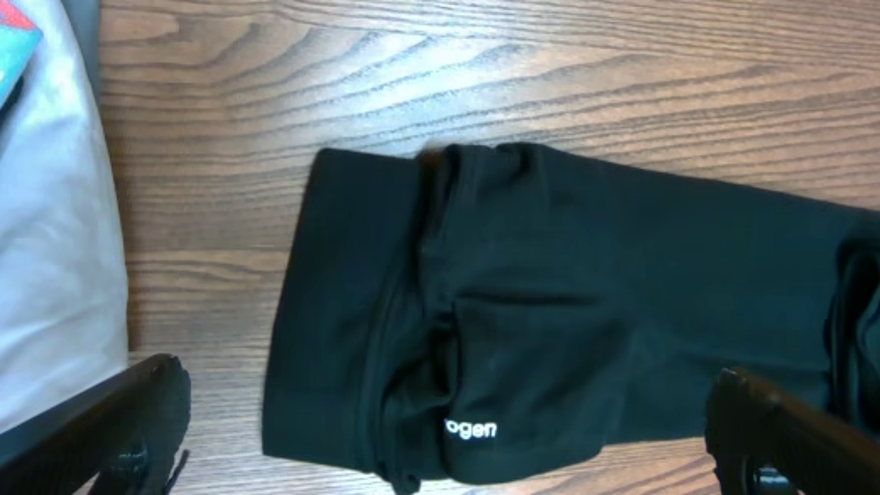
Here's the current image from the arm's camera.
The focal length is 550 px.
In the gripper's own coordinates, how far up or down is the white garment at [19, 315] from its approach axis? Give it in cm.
7.2 down
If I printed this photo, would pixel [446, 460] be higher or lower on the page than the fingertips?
lower
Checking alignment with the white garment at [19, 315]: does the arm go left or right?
left
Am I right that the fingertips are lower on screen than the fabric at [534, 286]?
yes
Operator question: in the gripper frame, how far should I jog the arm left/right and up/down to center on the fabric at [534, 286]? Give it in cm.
5.1 to the right / 12.7 down
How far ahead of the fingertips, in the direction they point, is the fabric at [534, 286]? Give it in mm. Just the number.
206
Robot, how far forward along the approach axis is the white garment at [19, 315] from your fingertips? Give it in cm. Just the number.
10.8
